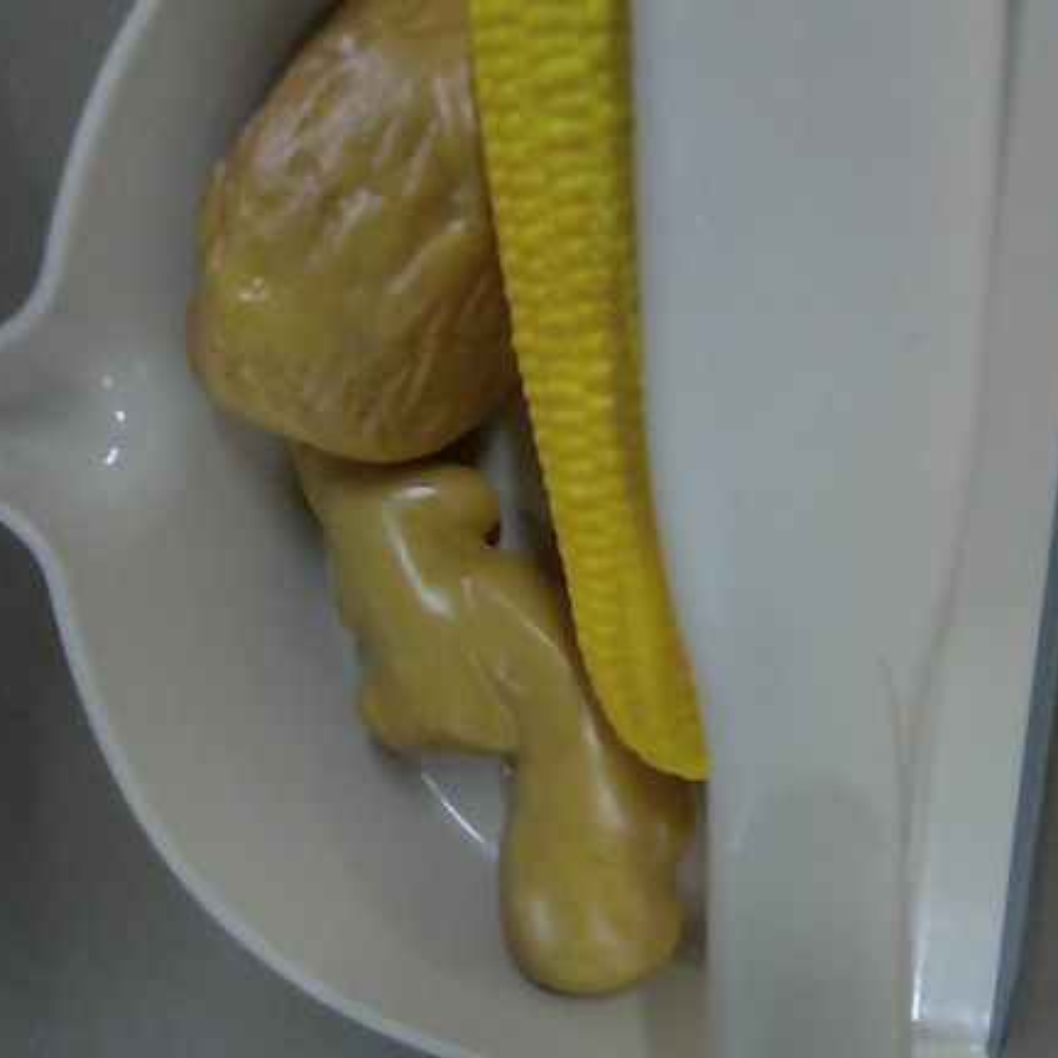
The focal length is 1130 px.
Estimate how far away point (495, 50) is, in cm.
15.1
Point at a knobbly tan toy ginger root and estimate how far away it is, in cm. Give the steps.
Position in the image: (513, 711)
Edge pixels: (337, 460), (660, 963)
Size in the image = sqrt((660 - 337)^2 + (963 - 460)^2) = 598 px
Actual size ≈ 10.8 cm
Depth = focal length * actual size / size in the image = 1130 * 10.8 / 598 = 20.4 cm
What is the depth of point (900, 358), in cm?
12.5
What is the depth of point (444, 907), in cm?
22.3
